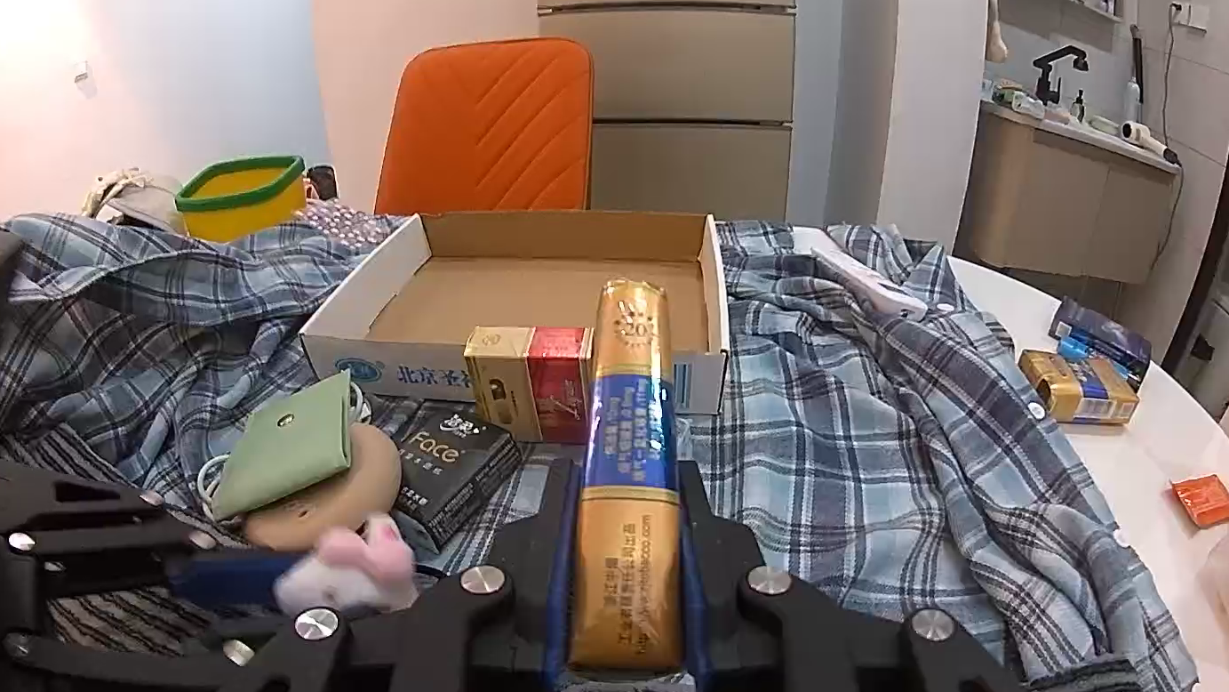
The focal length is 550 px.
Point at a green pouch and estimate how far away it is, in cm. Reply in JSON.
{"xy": [294, 446], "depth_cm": 20.6}
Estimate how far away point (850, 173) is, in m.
1.378
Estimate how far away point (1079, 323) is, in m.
0.317
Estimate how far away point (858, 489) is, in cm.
22.9
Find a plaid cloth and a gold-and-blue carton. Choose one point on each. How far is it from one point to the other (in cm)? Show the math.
Plaid cloth: at (886, 462), depth: about 24.4 cm
Gold-and-blue carton: at (629, 510), depth: about 9.3 cm
Difference across the image: about 13.6 cm
Depth difference = 24.4 - 9.3 = 15.1 cm
Straight-line distance = sqrt(difference across the image^2 + depth difference^2) = sqrt(13.6^2 + 15.1^2) = 20.3 cm
